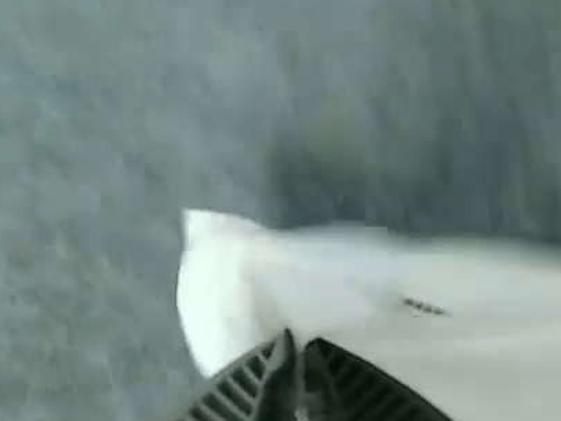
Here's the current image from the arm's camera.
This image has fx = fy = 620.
(1) Determine the distance from the spot at pixel (x=473, y=177) to the spot at pixel (x=498, y=144). (in centimeters) Number only.
Solution: 1.4
(2) How much extra distance from the camera does the spot at pixel (x=86, y=383) have compared with the spot at pixel (x=350, y=407) (centimeters)? Number only.
Solution: 8.8
(3) how far between the spot at pixel (x=350, y=407) and the spot at pixel (x=268, y=115)
(in centimeters) Number only.
Solution: 11.9
(4) distance camera the spot at pixel (x=498, y=144)
(in centimeters) Number only.
Solution: 19.9
